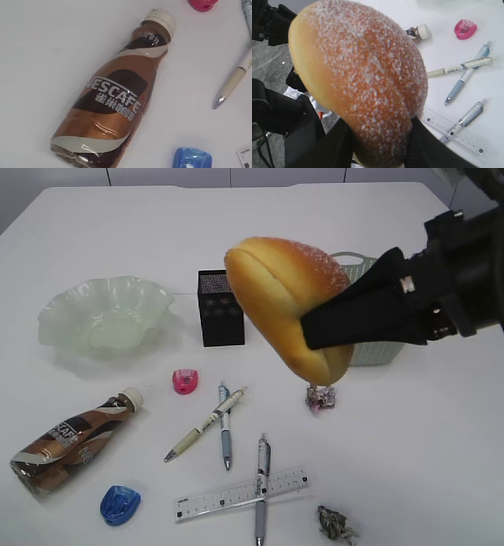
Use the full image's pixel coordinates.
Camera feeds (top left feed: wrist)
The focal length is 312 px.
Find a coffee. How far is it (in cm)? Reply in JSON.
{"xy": [115, 109], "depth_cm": 25.1}
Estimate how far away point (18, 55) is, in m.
0.290
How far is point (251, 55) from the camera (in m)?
0.350
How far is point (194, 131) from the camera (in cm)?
33.3
